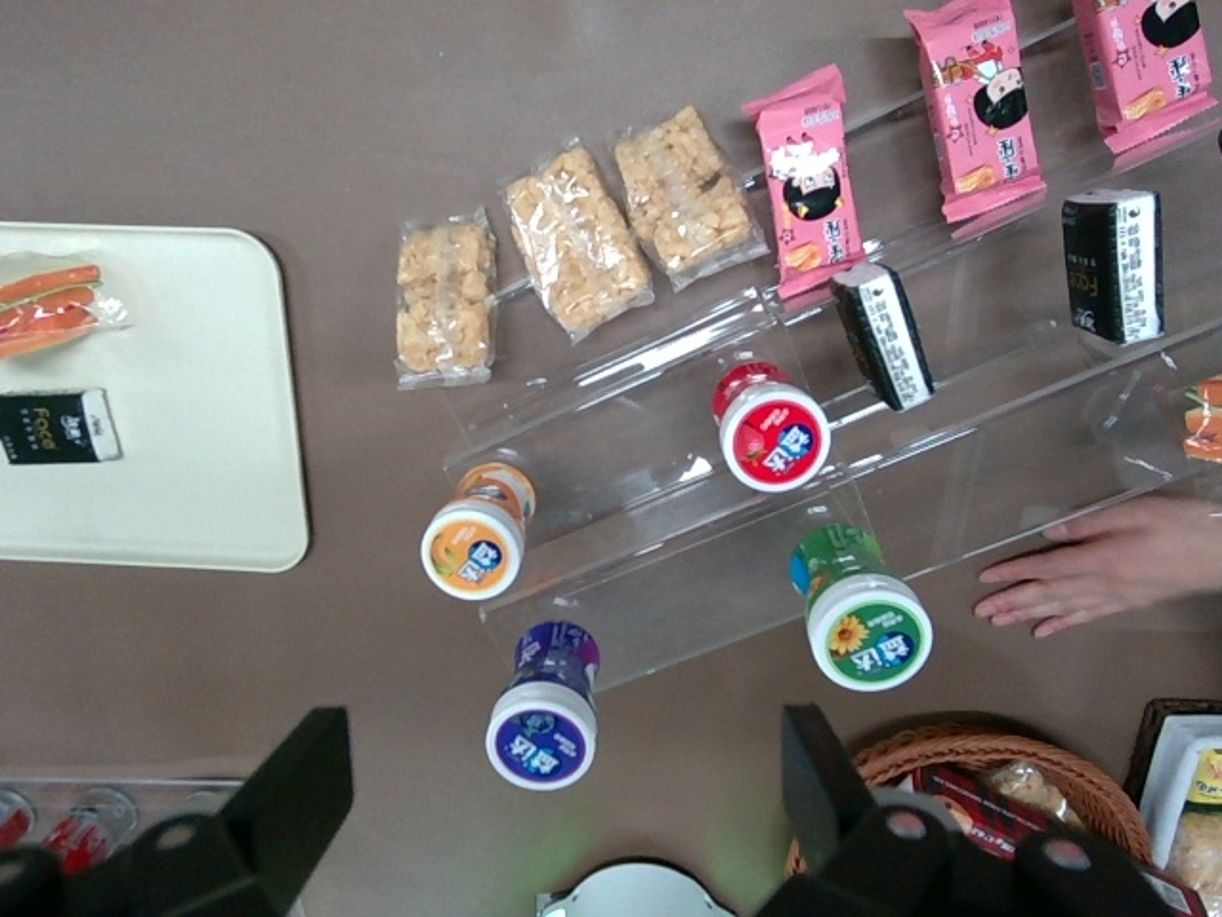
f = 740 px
Q1. Quick check: width of the purple gum bottle at (x=545, y=711), in cm?
A1. 4.9 cm.

Q2. Depth reading at the purple gum bottle at (x=545, y=711), in cm?
A2. 35.7 cm.

Q3. The purple gum bottle at (x=545, y=711), length end to end, in cm?
A3. 9.1 cm.

